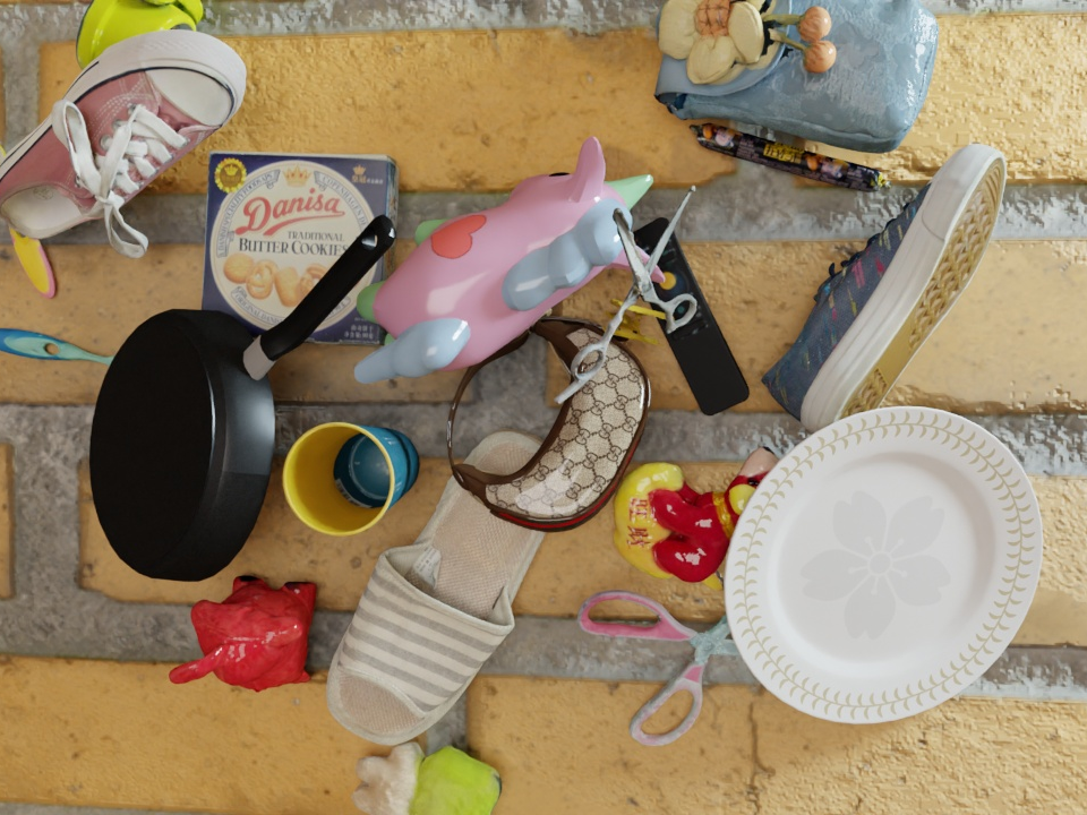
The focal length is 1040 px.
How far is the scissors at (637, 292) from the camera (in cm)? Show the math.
Edges: (694, 187), (558, 403)
Physical span parallel to the image plane ≈ 17.5 cm
Apparent span = √((694 - 558)² + (403 - 187)²) = 255 px
Distance = focal length × physical span / apparent span = 1040 × 17.5 / 255 = 71.4 cm
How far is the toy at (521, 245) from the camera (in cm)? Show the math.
Edges: (354, 370), (652, 178)
Physical span parallel to the image plane ≈ 24.8 cm
Apparent span = √((652 - 354)² + (370 - 178)²) = 354 px
Distance = focal length × physical span / apparent span = 1040 × 24.8 / 354 = 72.9 cm
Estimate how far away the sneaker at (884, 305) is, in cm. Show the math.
Edges: (993, 148), (795, 418)
Physical span parallel to the image plane ≈ 24.2 cm
Apparent span = √((993 - 795)² + (418 - 148)²) = 335 px
Distance = focal length × physical span / apparent span = 1040 × 24.2 / 335 = 75.1 cm
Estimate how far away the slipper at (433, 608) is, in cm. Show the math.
Edges: (539, 443), (331, 716)
Physical span parallel to the image plane ≈ 26.4 cm
Apparent span = √((539 - 331)² + (716 - 443)²) = 343 px
Distance = focal length × physical span / apparent span = 1040 × 26.4 / 343 = 80.0 cm
